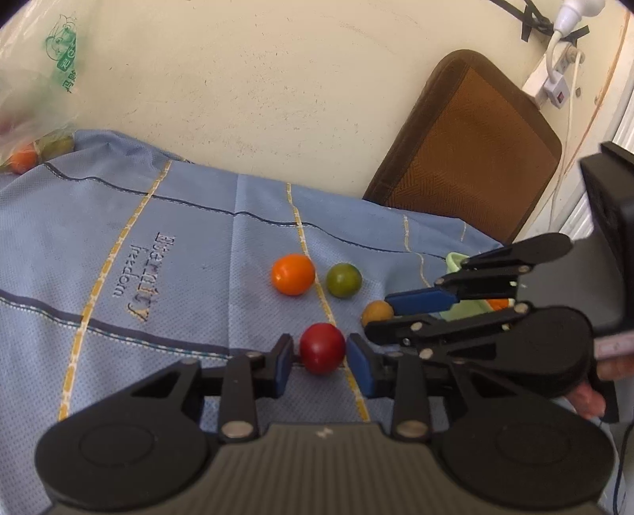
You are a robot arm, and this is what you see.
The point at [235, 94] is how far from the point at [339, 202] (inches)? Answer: 7.5 in.
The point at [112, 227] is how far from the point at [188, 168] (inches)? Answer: 6.2 in.
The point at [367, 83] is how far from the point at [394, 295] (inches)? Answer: 10.5 in.
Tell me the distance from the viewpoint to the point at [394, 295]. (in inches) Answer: 8.3 in.
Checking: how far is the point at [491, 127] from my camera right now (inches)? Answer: 13.8 in.
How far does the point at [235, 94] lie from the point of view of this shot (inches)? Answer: 11.2 in.
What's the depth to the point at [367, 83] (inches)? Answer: 12.1 in.
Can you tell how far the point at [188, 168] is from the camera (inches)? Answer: 12.2 in.
